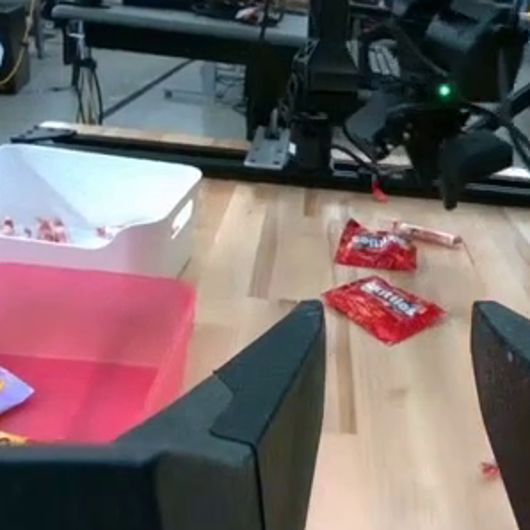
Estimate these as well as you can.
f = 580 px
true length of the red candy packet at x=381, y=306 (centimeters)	8.6
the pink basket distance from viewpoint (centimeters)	38.9
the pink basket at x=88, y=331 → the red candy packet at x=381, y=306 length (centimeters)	23.1
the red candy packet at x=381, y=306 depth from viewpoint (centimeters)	49.6
